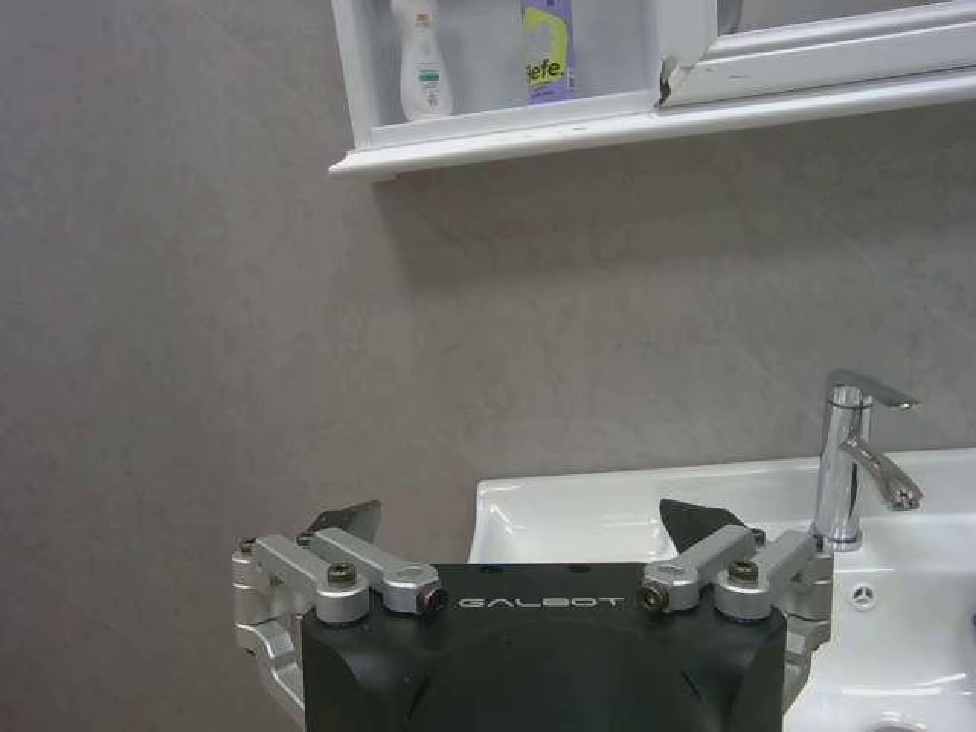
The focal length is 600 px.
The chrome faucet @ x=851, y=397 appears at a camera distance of 57.4 centimetres.
